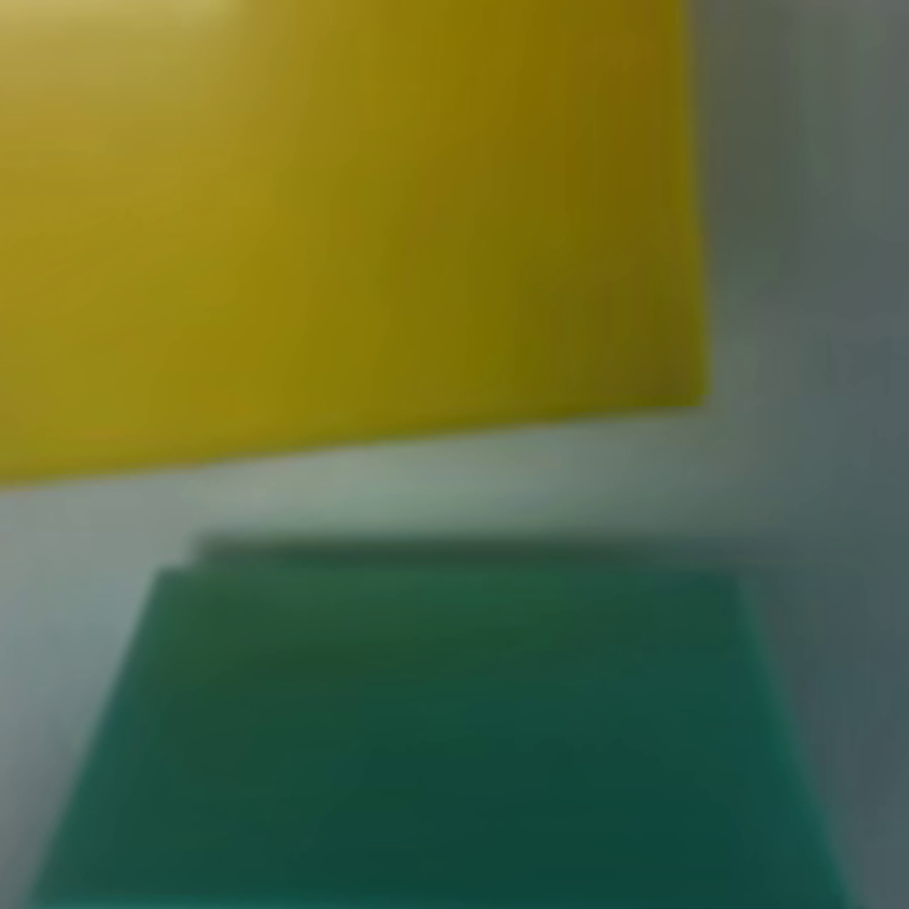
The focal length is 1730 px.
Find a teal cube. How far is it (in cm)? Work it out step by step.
Pixel: (436, 845)
Opposite edges: (38, 880), (842, 880)
Size in the image = 842 - 38 = 804 px
Actual size ~ 4.1 cm
Depth = focal length * actual size / size in the image = 1730 * 4.1 / 804 = 8.8 cm
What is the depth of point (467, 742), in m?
0.097
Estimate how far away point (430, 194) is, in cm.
8.5
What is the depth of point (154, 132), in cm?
8.4
